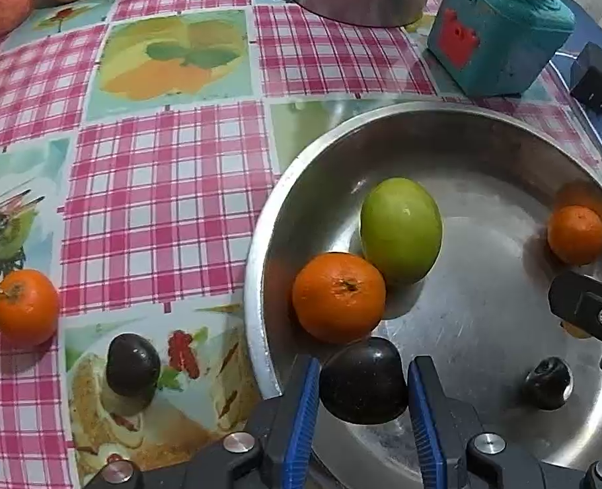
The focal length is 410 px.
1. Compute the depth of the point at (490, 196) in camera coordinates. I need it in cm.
~22.5 cm
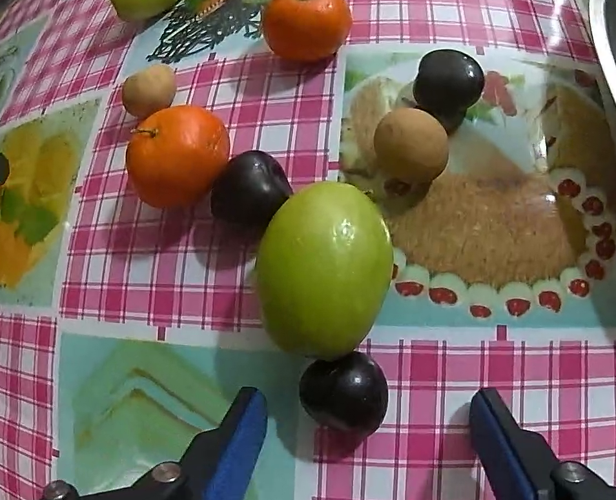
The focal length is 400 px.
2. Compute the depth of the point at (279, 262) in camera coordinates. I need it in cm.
~10.4 cm
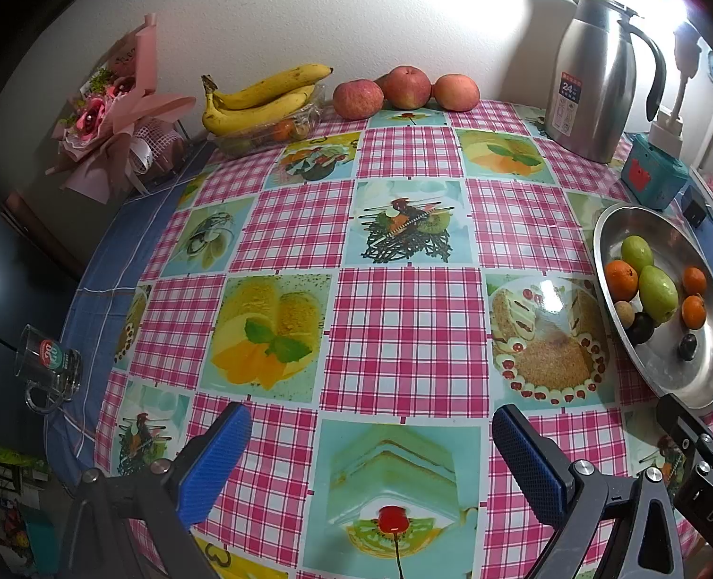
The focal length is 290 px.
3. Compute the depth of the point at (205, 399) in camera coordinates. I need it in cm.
~21.9 cm
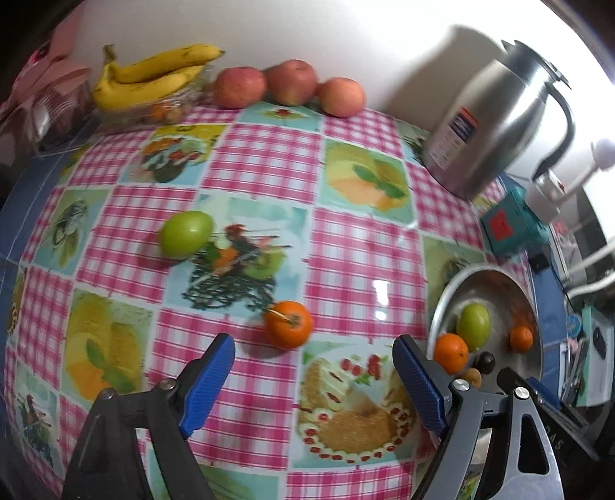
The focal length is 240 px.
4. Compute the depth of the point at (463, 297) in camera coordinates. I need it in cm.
~22.4 cm
